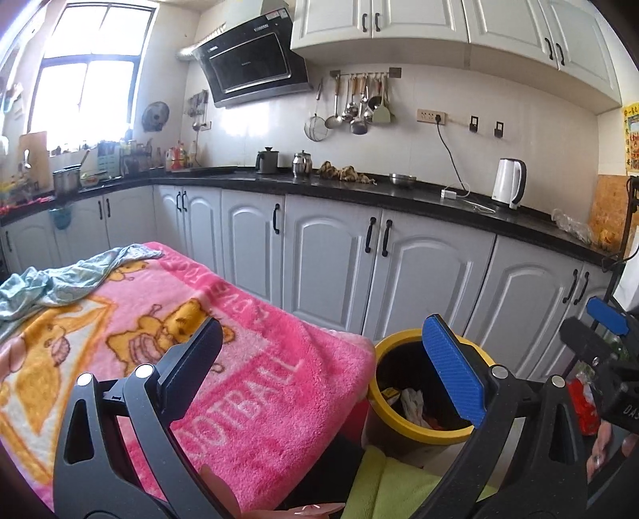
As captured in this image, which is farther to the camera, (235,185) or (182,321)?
(235,185)

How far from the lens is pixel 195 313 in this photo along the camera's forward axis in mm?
393

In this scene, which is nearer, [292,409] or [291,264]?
[292,409]

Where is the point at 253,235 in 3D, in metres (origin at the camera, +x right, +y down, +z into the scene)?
(-0.306, -0.084, 1.107)

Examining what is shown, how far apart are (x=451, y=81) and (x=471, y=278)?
105.4cm

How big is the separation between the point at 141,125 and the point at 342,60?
1.831 metres

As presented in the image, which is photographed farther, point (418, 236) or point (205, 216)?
point (205, 216)

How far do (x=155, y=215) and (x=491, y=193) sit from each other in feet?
7.233

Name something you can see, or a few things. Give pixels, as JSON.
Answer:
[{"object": "teal cloth", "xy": [60, 280]}]

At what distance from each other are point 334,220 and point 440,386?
64.7 centimetres

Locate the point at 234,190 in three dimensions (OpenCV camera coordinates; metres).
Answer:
(-0.401, -0.300, 1.086)

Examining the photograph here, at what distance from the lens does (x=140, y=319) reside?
0.351 m

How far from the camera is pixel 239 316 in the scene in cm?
41.6

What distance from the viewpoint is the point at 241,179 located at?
3.412 ft

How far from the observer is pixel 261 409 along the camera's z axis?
24.4 centimetres

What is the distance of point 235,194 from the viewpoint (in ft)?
3.584

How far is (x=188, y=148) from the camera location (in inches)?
72.93

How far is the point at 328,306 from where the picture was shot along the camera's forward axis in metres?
1.021
